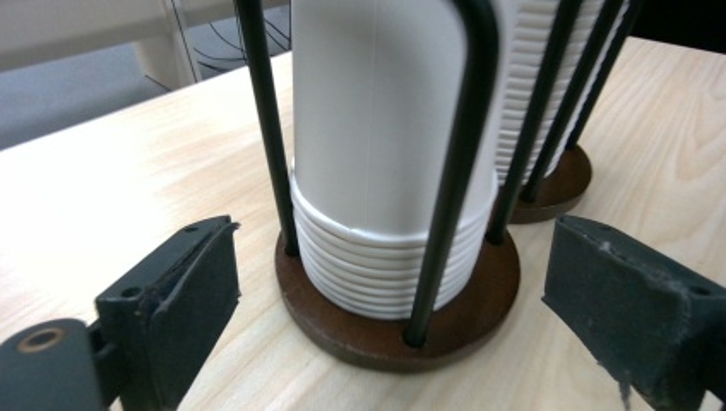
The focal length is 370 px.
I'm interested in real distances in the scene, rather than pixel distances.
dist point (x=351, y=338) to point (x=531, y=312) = 0.077 metres.
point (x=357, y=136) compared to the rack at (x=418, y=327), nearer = Point (x=357, y=136).
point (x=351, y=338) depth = 0.131 metres.
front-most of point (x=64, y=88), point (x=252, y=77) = Point (x=252, y=77).
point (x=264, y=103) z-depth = 0.113 metres.
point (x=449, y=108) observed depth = 0.088 metres.
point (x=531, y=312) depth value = 0.153 metres.
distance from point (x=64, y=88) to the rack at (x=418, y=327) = 2.108 metres.
